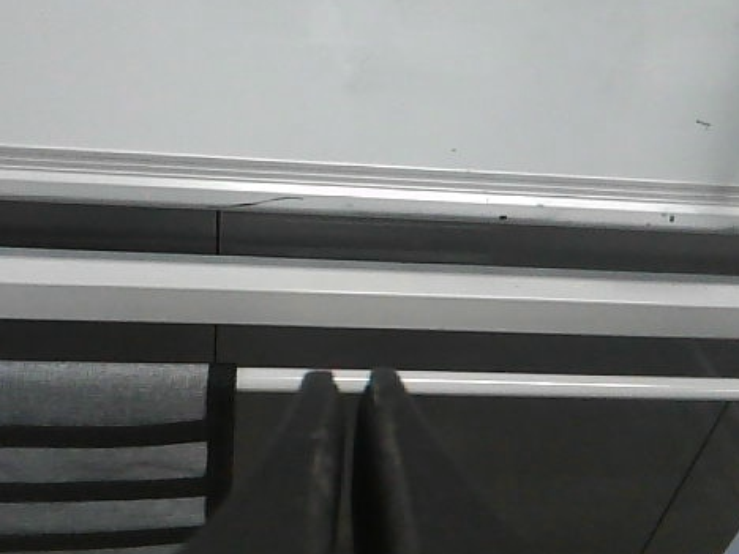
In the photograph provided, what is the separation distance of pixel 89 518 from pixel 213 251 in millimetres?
157

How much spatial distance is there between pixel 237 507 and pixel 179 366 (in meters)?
0.26

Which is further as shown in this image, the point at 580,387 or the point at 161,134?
the point at 580,387

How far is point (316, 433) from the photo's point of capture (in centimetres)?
9.3

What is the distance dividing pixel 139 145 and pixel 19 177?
0.04m

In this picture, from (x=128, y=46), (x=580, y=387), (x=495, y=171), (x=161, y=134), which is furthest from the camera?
(x=580, y=387)

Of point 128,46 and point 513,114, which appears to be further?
point 513,114

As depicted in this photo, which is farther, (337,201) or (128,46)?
(337,201)

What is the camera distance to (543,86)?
0.834 feet

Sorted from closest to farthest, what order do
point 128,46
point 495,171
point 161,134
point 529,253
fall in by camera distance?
point 128,46 → point 161,134 → point 495,171 → point 529,253

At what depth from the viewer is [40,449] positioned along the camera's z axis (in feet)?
1.11

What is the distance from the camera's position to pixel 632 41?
0.807ft

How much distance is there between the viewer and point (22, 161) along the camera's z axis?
0.839ft

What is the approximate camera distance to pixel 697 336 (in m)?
0.35

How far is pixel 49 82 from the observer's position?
0.24m

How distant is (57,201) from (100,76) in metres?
0.05

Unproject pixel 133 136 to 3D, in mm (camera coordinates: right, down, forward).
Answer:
(-78, -46, 253)

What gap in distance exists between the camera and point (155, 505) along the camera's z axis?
0.37 metres

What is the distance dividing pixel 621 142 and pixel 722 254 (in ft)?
0.26

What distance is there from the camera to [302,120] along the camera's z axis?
25.5 centimetres

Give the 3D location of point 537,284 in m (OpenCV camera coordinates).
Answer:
(0.068, 0.003, 0.317)

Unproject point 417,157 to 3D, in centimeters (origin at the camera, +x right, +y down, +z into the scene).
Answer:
(1.7, -4.2, 26.8)

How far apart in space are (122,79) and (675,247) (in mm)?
216
